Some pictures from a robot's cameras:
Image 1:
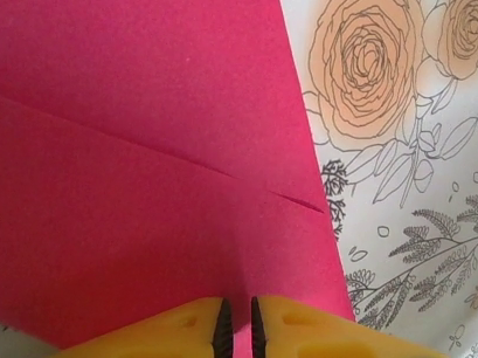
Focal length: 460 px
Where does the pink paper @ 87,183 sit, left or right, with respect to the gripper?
left
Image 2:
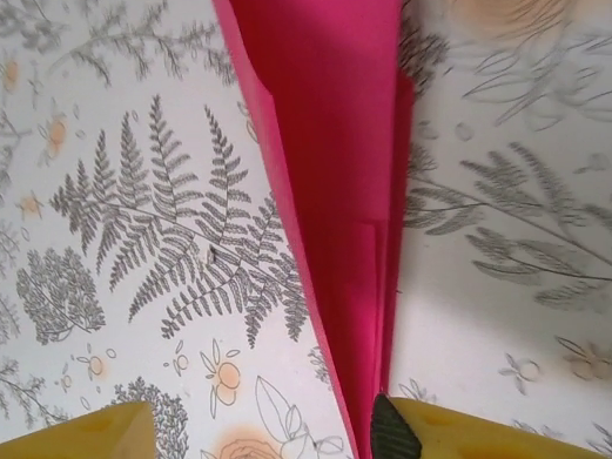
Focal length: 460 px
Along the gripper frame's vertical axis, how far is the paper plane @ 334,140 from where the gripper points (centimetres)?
up: 3.9 centimeters
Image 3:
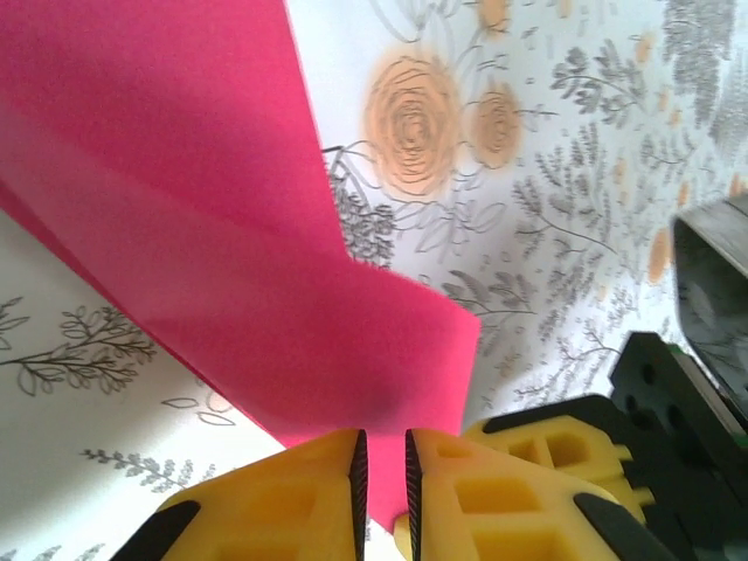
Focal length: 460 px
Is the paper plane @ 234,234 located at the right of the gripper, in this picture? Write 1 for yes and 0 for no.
0
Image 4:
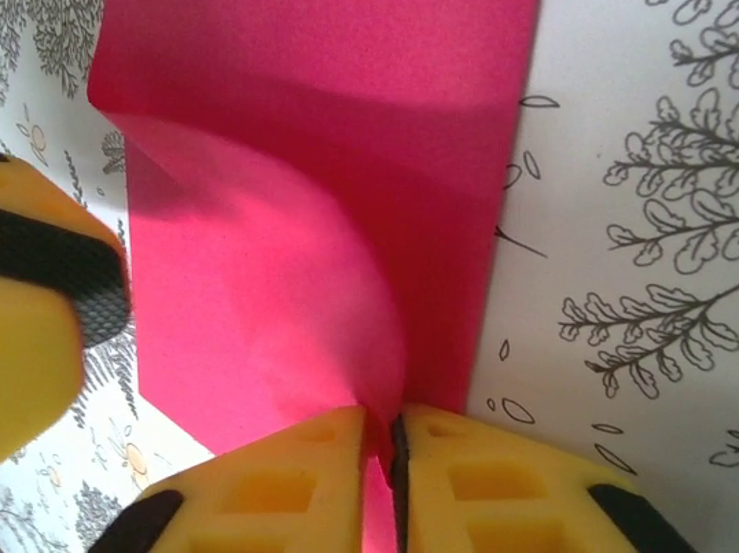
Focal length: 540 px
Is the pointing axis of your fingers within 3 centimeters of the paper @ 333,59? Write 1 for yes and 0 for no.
0
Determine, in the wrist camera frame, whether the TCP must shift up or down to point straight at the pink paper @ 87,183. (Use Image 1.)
up
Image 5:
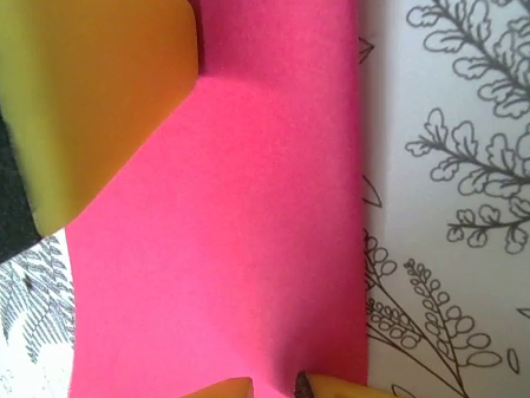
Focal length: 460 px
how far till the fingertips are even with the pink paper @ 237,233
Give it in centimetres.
1.0 centimeters
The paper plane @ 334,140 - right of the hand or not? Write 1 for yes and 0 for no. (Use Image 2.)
1
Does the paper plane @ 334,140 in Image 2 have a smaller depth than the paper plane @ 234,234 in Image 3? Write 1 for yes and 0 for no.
0
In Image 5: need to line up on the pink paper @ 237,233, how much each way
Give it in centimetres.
left: 0.8 centimeters and up: 3.2 centimeters
